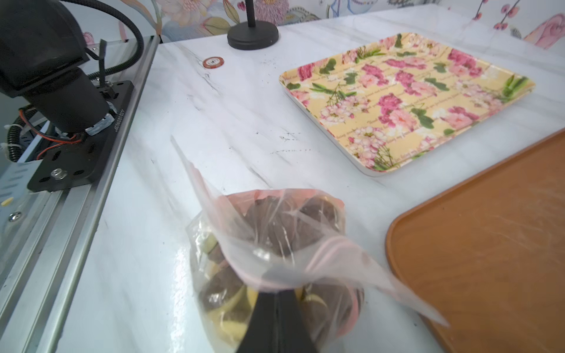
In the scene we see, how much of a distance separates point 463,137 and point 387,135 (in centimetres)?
8.5

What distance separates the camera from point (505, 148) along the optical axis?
0.718ft

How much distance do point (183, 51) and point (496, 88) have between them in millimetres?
537

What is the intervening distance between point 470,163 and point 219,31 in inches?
22.06

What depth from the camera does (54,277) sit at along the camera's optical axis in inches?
6.41

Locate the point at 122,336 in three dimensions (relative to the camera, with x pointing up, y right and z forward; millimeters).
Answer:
(-109, -107, 138)

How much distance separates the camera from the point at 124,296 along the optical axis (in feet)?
0.502

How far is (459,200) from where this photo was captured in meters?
0.182

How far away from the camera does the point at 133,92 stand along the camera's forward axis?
32.4 cm

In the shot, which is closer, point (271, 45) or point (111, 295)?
point (111, 295)

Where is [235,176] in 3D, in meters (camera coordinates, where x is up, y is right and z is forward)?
(-0.007, -0.044, 0.216)

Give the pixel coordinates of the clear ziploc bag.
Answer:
(275, 244)

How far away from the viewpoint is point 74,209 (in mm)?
201

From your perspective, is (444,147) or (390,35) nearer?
(444,147)

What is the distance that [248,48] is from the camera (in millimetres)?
400

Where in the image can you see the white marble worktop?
(214, 122)

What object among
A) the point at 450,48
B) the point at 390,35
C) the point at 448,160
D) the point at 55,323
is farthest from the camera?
the point at 390,35

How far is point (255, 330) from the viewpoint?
6.1 centimetres

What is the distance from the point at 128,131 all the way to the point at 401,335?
1.153 feet
